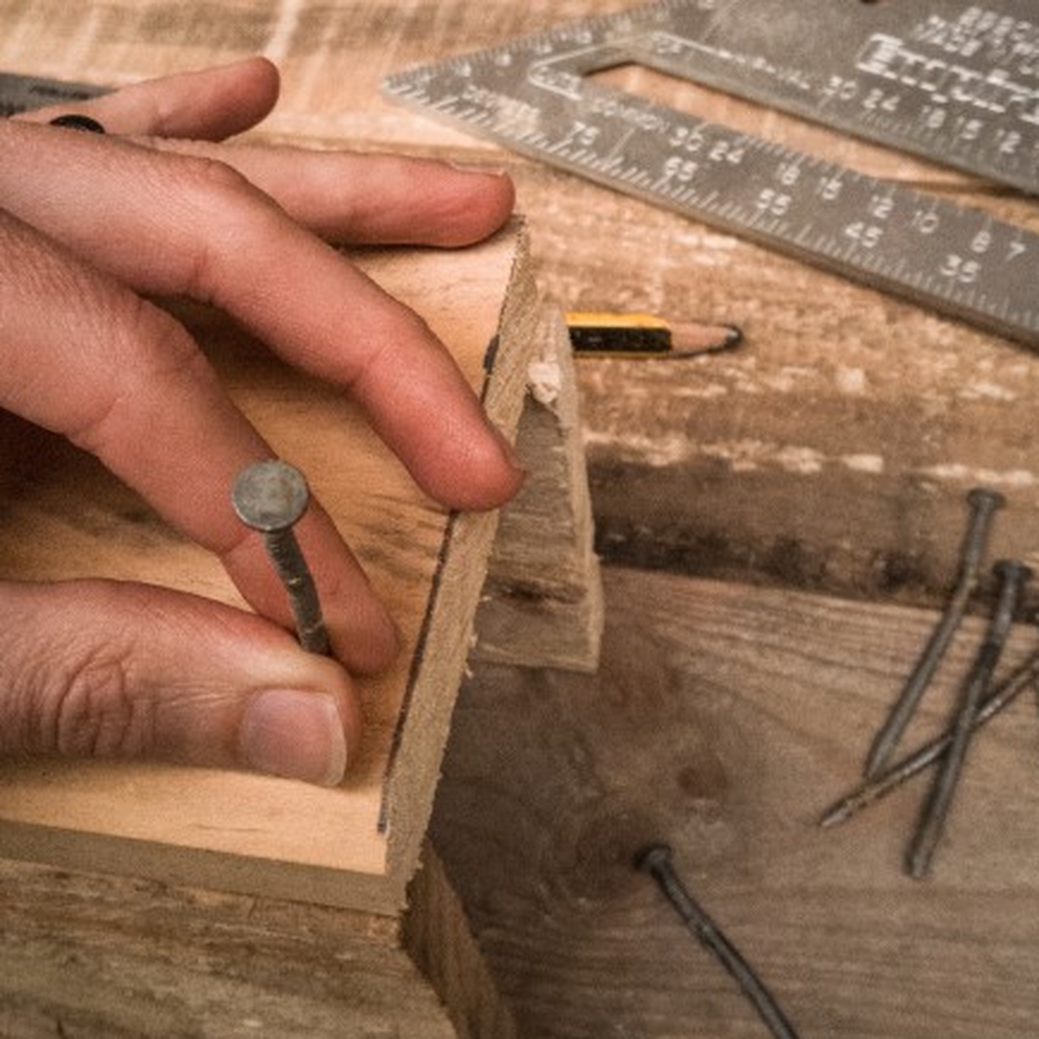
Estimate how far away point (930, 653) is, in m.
0.456
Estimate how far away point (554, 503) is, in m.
0.442
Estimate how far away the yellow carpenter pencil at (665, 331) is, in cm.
48.4
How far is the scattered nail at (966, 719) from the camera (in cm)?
44.7
